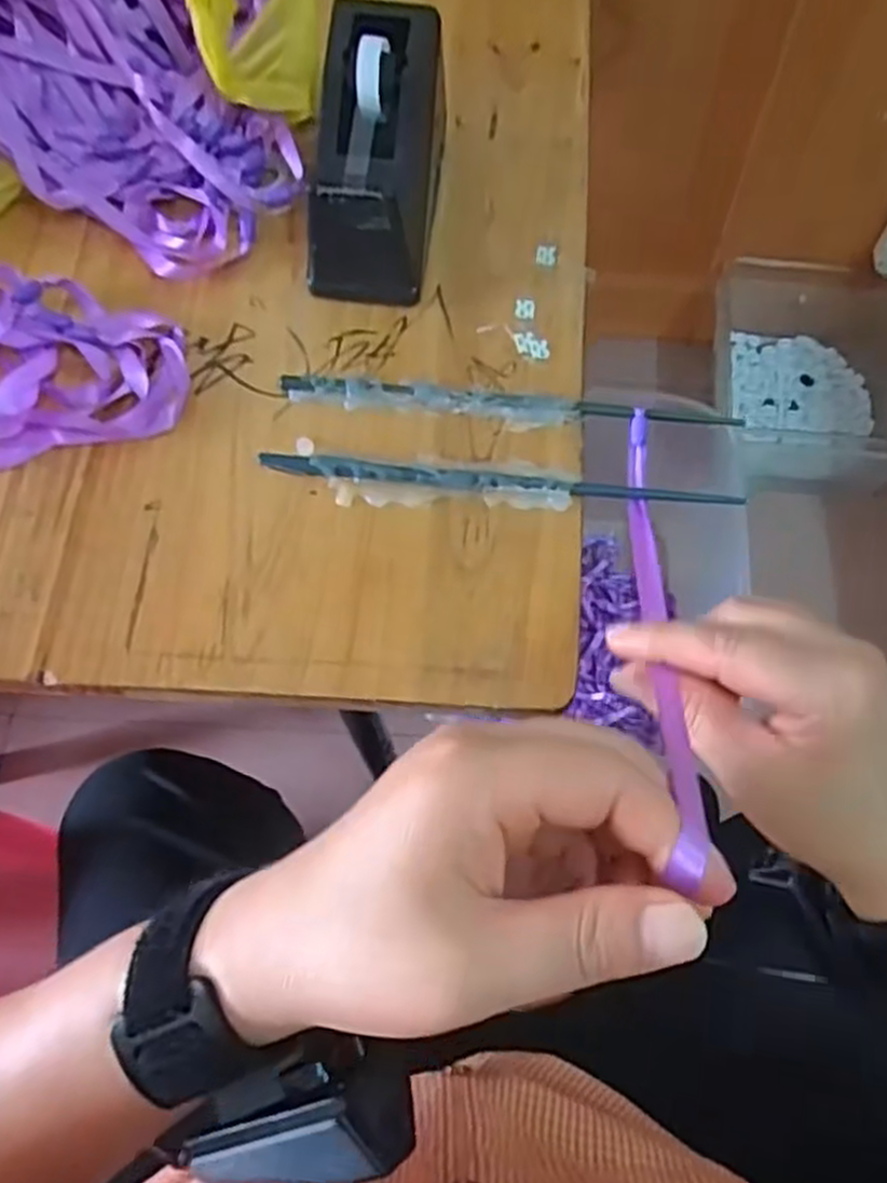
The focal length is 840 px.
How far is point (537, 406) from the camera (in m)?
0.423
